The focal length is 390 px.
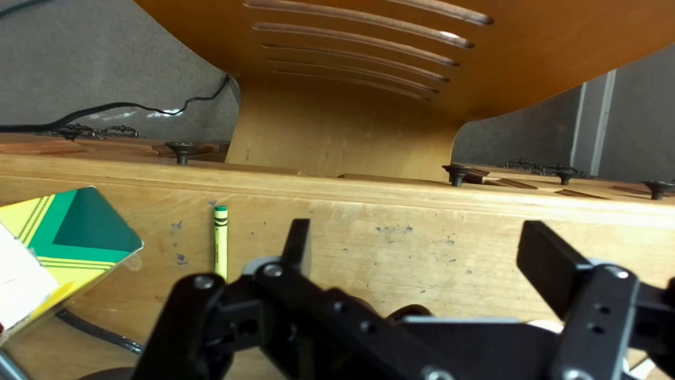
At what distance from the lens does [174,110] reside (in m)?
1.005

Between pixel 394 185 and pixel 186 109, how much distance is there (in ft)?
2.833

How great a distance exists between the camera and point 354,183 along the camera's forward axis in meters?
0.291

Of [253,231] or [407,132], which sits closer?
[253,231]

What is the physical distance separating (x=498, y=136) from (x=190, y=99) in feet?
2.709

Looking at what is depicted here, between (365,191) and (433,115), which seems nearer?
(365,191)

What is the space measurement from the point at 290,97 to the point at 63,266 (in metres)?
0.449

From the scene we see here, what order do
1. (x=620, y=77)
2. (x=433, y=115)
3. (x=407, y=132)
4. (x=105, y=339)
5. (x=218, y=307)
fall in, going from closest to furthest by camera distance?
(x=218, y=307)
(x=105, y=339)
(x=433, y=115)
(x=407, y=132)
(x=620, y=77)

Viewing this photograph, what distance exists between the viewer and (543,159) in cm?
106.7

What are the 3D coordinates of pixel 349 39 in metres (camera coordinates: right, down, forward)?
(0.009, -0.150, 0.383)

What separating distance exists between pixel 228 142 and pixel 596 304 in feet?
3.243

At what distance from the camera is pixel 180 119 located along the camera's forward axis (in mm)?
1009

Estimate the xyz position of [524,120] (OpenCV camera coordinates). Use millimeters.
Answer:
(503, -193, 1054)

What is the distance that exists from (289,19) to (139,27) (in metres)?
0.810

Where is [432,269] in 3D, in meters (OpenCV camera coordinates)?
(0.070, 0.060, 0.295)

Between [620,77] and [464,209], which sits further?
[620,77]

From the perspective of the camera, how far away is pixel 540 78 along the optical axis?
1.159ft

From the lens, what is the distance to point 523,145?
1.062 metres

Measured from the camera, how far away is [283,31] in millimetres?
388

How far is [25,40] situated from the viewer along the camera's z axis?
975 mm

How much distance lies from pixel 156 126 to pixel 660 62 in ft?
3.885

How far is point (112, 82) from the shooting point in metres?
0.994

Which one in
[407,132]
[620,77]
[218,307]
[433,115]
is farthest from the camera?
[620,77]
